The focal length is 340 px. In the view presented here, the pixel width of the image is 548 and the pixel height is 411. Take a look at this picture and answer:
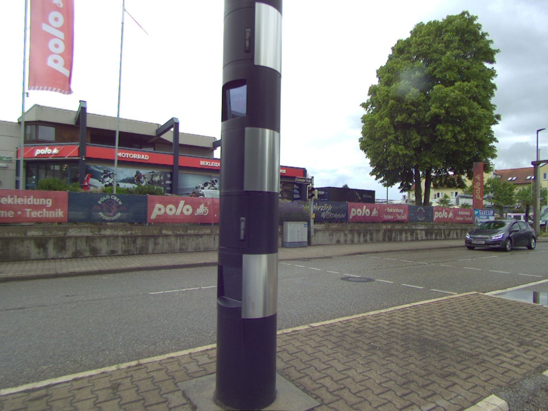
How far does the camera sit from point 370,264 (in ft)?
33.8

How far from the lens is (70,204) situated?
1032 centimetres

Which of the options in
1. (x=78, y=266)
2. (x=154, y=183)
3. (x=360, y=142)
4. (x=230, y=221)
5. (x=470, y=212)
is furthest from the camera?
(x=360, y=142)

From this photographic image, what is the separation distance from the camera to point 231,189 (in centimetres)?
231

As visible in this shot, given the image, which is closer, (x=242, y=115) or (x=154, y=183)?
(x=242, y=115)

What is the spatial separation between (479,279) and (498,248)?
9.87 m

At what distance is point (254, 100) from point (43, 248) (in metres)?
10.3

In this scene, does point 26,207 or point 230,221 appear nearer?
point 230,221

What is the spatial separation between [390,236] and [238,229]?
18.3 m

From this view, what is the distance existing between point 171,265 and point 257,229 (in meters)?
7.99

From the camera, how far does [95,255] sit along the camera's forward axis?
10372 millimetres

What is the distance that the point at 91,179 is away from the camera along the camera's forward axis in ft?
82.9

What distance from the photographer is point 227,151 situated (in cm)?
232

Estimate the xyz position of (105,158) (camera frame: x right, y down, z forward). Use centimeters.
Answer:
(-1313, -353, 2549)

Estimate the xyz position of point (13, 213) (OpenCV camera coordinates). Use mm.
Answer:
(-7669, 223, 9507)

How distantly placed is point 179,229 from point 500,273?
32.4ft

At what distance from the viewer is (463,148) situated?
1045 inches

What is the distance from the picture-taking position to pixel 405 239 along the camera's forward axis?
62.5 feet

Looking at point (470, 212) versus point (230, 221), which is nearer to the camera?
point (230, 221)

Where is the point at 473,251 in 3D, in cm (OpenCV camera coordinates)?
(819, 184, 1437)

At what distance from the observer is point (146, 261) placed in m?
9.55

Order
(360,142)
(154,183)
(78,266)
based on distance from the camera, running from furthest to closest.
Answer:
(360,142) → (154,183) → (78,266)

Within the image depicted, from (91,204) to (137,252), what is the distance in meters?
2.10
